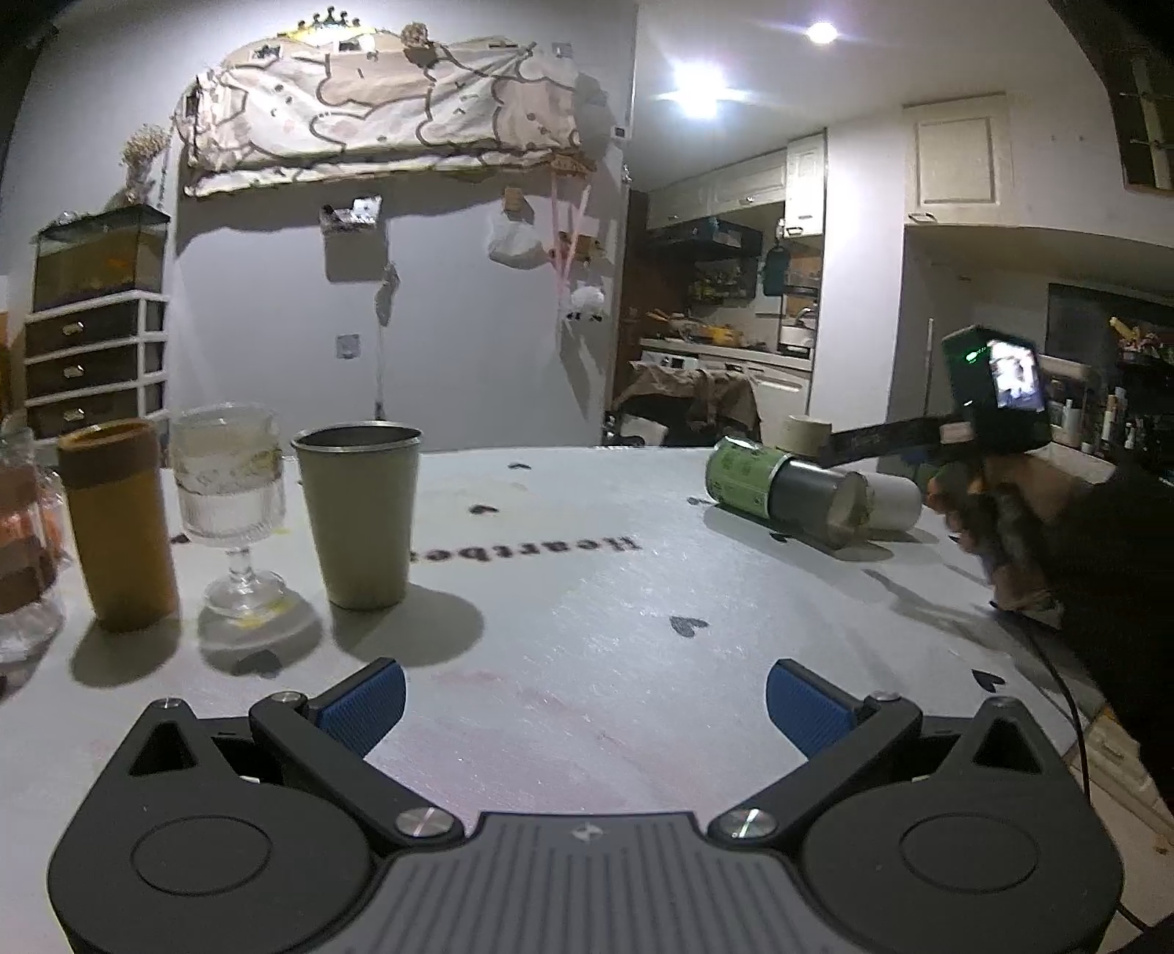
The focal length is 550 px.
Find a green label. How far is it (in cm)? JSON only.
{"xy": [739, 472], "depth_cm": 52.8}
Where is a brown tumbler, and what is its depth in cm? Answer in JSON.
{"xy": [116, 488], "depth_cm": 22.4}
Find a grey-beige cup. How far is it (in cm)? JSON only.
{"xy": [360, 468], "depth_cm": 27.5}
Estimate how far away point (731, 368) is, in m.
2.563
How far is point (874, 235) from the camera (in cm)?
157.9
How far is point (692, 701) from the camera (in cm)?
25.9
